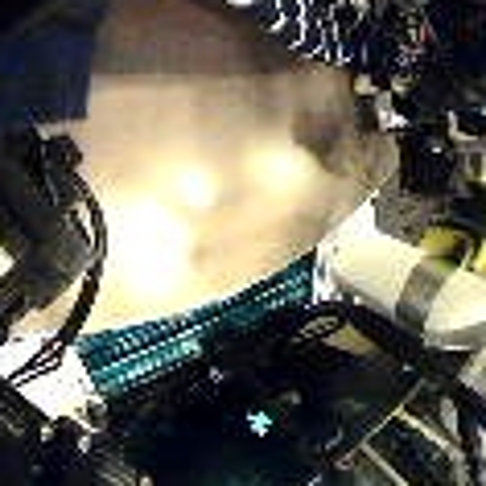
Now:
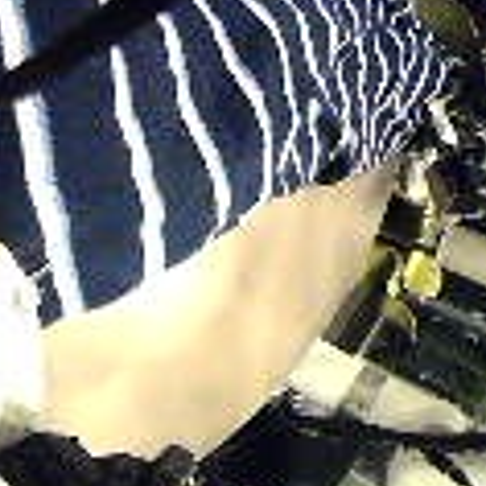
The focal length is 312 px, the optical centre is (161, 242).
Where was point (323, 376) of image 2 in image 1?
[376, 261]
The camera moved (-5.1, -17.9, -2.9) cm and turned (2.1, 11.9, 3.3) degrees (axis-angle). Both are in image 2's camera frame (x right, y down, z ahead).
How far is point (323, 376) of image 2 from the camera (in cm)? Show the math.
Same point in image 1: (376, 261)
Lens distortion: too large to triangulate
Depth by eye ≈ 41.6 cm
